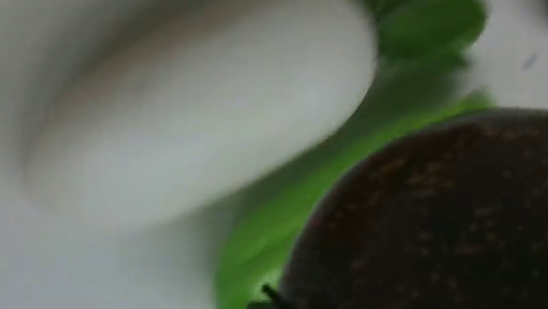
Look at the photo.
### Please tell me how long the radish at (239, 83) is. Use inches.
5.3 inches

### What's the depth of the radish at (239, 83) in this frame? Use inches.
10.7 inches

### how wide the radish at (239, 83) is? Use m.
0.059 meters

